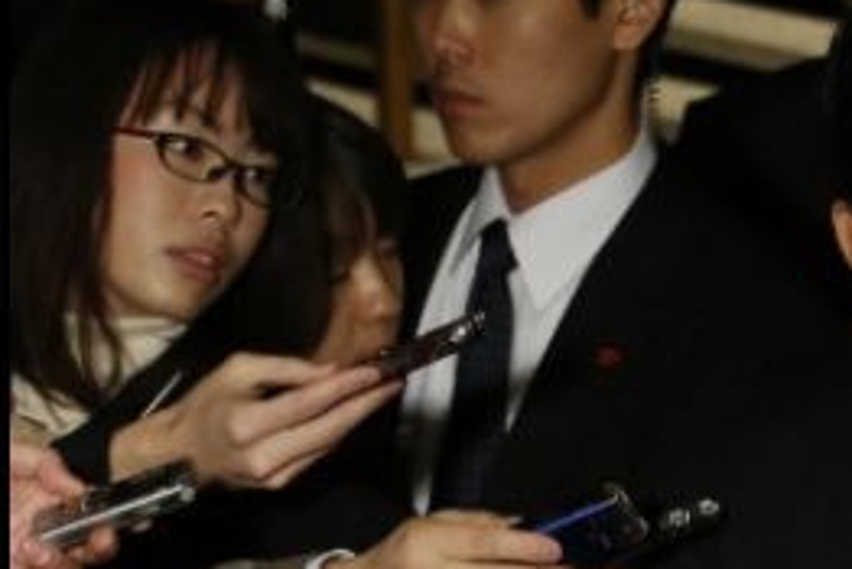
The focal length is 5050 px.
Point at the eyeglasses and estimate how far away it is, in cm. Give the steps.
Pixel: (206, 164)
Edge pixels: (115, 128), (274, 190)
Size in pixels = √((274 − 115)² + (190 − 128)²) = 171 px
Actual size ≈ 10.0 cm
Depth = focal length × actual size ÷ size in pixels = 5050 × 10.0 ÷ 171 = 295.3 cm
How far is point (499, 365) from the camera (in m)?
3.142
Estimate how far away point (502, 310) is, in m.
3.178
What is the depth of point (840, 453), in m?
3.197
